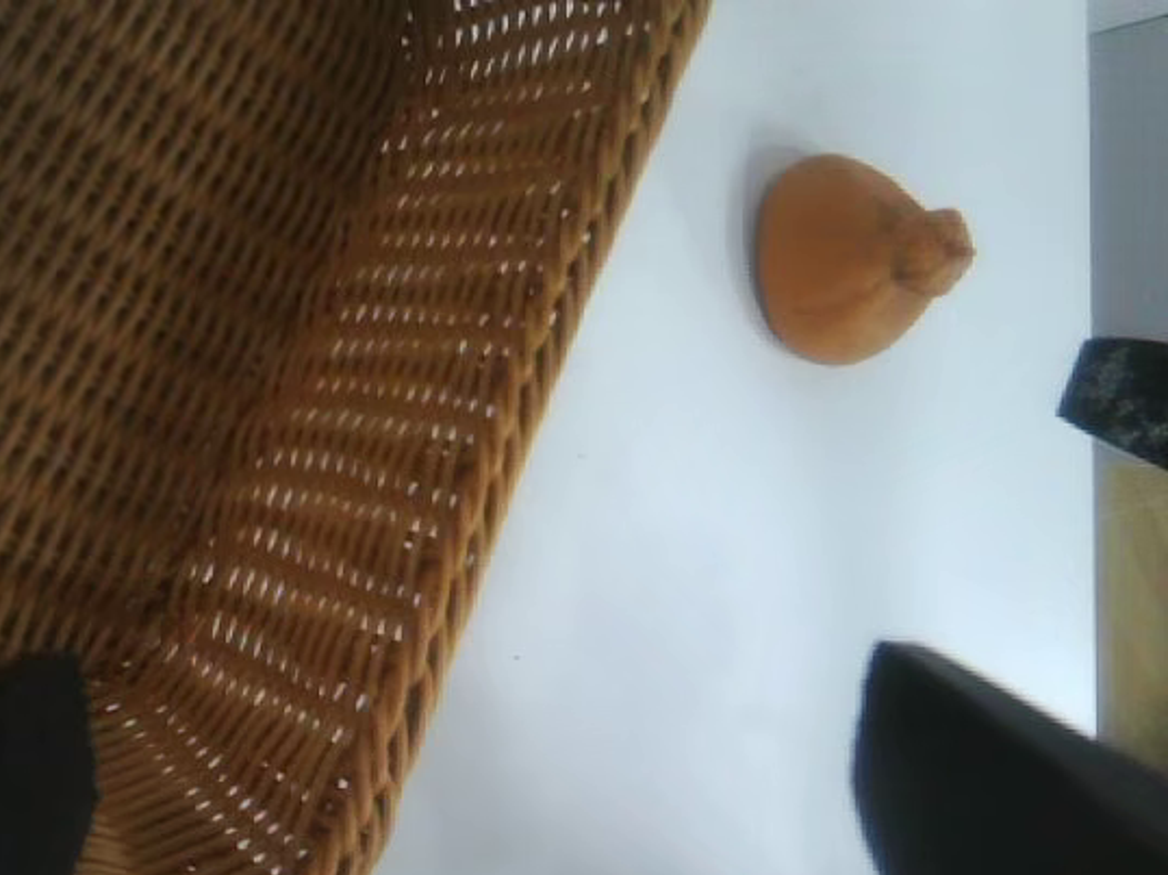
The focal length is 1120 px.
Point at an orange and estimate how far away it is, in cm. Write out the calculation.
Position in the image: (854, 259)
Opposite edges: (801, 356), (892, 179)
Apparent size = √((892 - 801)² + (356 - 179)²) = 199 px
Actual size ≈ 7.7 cm
Depth = focal length · actual size / apparent size = 1120 · 7.7 / 199 = 43.3 cm
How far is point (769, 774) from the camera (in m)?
0.48
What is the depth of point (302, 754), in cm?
24.2
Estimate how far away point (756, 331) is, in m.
0.45
